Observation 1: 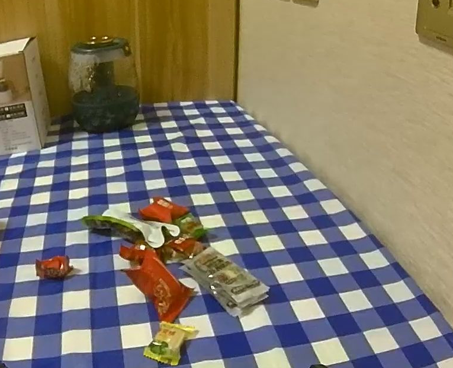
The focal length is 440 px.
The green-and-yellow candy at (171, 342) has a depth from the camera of 14.0 inches.
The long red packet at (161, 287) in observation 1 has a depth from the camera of 15.5 inches.
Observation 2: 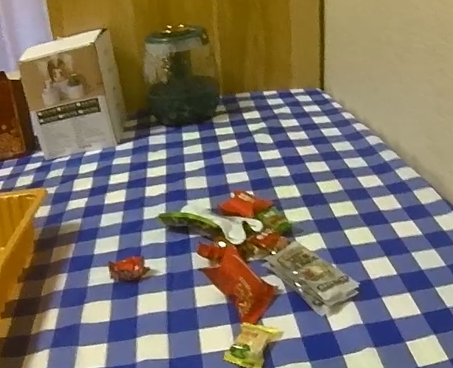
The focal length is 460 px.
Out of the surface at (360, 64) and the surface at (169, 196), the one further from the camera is the surface at (360, 64).
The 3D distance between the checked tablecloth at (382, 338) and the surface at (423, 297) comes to 2.7 inches.
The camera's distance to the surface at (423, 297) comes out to 15.2 inches.
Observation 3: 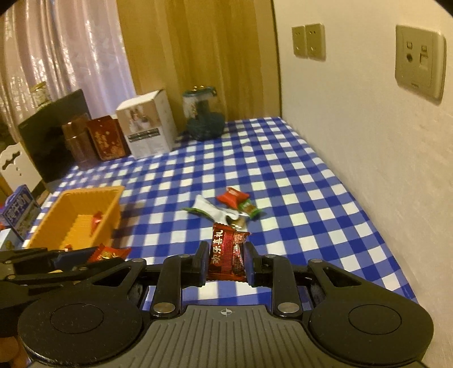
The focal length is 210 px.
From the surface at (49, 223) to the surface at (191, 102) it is 20.3 inches.
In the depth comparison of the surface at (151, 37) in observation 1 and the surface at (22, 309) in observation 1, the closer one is the surface at (22, 309) in observation 1.
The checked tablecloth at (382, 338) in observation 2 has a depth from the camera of 13.7 inches.
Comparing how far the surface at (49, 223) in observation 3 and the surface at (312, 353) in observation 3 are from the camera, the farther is the surface at (49, 223) in observation 3.
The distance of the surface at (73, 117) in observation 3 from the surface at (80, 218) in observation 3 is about 26.5 inches.
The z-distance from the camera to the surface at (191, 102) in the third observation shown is 23.0 inches.
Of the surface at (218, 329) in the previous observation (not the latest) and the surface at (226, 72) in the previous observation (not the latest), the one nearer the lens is the surface at (218, 329) in the previous observation (not the latest).
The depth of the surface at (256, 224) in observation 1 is 21.4 inches.
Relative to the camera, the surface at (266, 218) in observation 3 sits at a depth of 15.0 inches.
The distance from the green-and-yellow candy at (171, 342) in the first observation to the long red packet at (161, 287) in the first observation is 2.2 inches.
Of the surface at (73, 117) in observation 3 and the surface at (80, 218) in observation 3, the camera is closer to the surface at (80, 218) in observation 3.
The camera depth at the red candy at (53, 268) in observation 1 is 16.8 inches.
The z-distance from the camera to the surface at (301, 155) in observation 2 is 26.1 inches.
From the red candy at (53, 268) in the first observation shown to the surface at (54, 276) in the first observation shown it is 0.4 inches.
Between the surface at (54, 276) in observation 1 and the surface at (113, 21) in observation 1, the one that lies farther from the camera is the surface at (113, 21) in observation 1.
